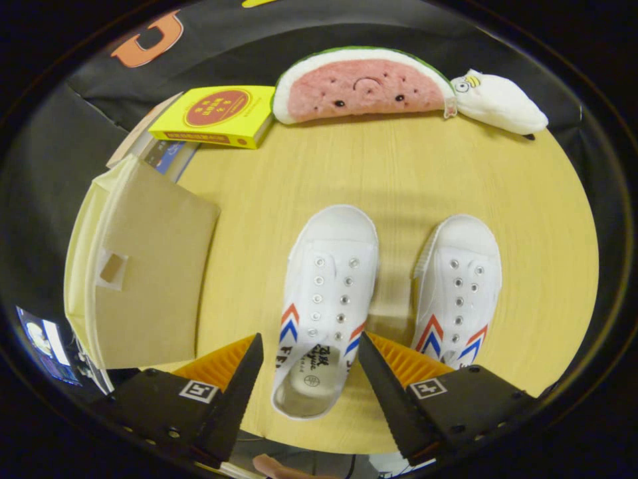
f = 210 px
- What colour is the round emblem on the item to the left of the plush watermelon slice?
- Red
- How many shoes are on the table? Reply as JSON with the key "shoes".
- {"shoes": 2}
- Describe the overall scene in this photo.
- A wide-angle view looks down on a light wooden table with white canvas shoes between the two fingers of a gripper. Along the far edge are a plush watermelon slice, a white plush toy and a bright yellow book or box. A beige storage box stands on the left, and the surroundings are mostly dark.
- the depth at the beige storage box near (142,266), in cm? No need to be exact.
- Approx. 16 centimetres.
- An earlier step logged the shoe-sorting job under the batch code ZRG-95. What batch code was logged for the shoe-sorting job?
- ZRG-95
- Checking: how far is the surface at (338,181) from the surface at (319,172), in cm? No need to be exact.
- Approx. 3 centimetres.
